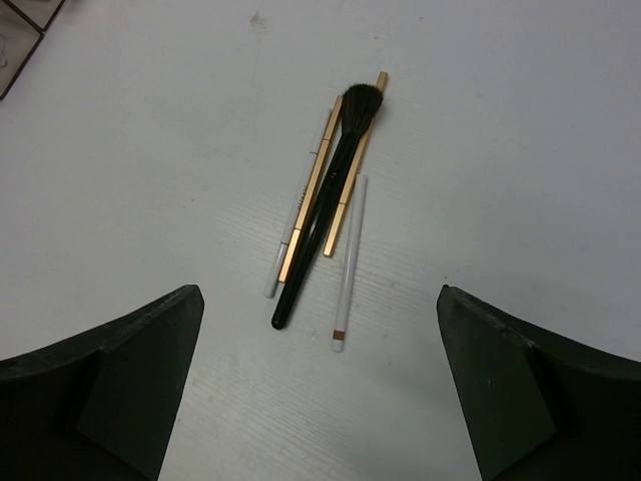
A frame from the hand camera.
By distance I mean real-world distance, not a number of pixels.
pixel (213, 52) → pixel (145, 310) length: 296 mm
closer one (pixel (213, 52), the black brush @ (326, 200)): the black brush @ (326, 200)
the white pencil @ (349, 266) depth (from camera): 276 mm
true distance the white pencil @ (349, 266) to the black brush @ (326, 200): 49 mm
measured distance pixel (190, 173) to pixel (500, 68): 253 mm
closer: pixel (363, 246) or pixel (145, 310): pixel (145, 310)
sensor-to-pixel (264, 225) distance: 297 mm
